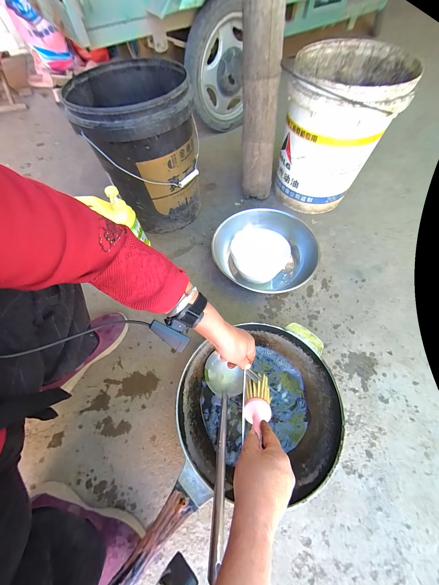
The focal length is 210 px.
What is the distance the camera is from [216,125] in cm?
105.1

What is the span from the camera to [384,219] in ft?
2.541

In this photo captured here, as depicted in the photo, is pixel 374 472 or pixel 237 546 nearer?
pixel 237 546

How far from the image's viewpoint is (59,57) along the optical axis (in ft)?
4.799

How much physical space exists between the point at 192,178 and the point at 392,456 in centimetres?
86.1

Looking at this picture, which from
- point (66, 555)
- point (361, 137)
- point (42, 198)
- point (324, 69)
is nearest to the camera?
point (42, 198)

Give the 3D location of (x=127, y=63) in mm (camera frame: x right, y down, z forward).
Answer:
(-257, -642, 598)

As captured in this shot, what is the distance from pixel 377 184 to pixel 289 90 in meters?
0.550

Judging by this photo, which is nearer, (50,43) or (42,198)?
(42,198)

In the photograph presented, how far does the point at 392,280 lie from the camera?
2.139 ft

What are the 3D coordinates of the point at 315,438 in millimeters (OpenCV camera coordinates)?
(198, 302, 441)

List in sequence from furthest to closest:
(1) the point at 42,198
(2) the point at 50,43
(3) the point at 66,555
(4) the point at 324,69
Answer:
(2) the point at 50,43 → (4) the point at 324,69 → (3) the point at 66,555 → (1) the point at 42,198

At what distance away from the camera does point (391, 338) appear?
1.875 ft

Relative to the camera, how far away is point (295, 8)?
110.8cm

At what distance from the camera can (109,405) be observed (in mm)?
521

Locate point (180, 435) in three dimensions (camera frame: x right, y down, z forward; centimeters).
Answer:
(-7.5, 27.6, 41.1)

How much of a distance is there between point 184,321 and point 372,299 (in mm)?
580

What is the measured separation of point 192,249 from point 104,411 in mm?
526

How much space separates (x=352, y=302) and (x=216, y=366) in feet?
1.420

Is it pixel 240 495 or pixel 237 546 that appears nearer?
pixel 237 546

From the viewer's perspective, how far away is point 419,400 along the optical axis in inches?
19.76

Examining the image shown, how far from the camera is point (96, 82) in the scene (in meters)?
0.613

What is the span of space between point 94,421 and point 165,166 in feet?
2.182
